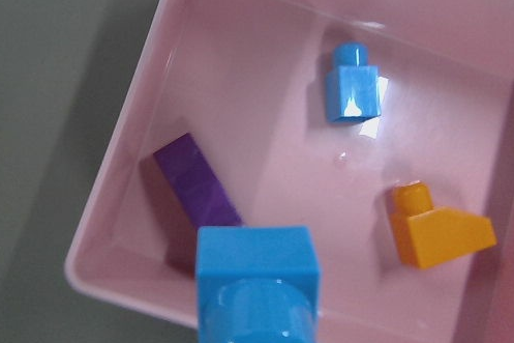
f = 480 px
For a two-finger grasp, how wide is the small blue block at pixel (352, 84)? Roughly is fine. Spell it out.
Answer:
Four centimetres.
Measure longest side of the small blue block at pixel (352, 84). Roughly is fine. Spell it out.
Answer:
Six centimetres.
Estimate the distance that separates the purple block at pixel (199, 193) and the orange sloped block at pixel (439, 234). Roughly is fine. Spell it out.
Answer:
Eighteen centimetres.
